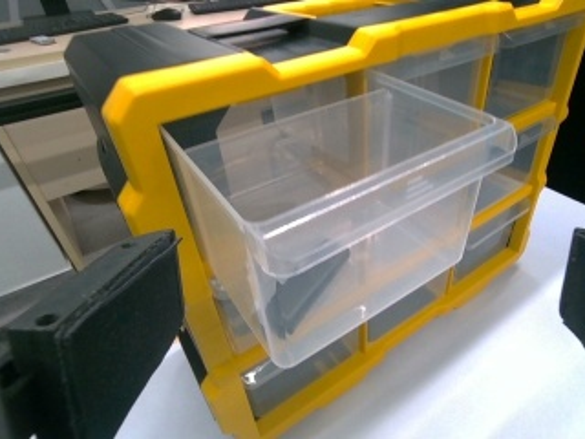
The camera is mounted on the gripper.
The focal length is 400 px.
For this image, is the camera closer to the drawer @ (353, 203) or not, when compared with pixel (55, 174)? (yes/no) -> Yes.
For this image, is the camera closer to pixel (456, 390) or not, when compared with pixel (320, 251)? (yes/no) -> No.
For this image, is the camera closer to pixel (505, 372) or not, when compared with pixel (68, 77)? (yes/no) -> Yes.
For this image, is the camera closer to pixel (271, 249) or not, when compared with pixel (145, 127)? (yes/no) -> Yes.
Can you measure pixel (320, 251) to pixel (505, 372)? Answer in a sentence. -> A string stretched from pixel (320, 251) to pixel (505, 372) would measure 14 inches.
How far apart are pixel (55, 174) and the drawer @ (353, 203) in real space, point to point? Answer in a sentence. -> Pixel (55, 174) and the drawer @ (353, 203) sit about 55 inches from each other.
